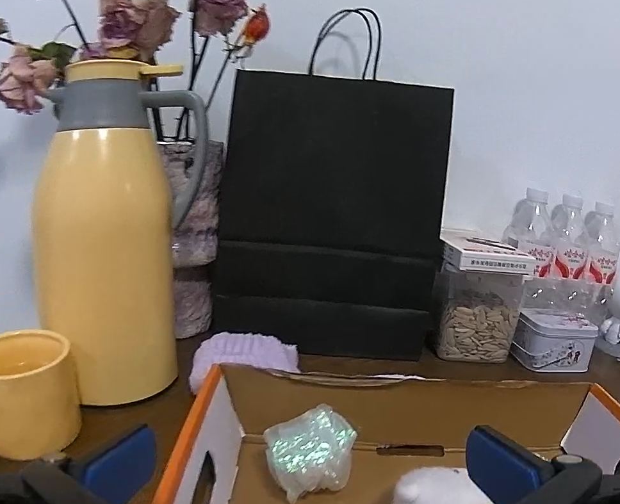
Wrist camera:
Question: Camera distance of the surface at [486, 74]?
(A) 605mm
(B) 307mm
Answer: A

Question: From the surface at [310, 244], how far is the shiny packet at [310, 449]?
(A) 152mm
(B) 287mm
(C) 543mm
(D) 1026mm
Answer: B

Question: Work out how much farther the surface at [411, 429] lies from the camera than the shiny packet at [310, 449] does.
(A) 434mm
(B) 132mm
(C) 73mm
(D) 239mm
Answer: C

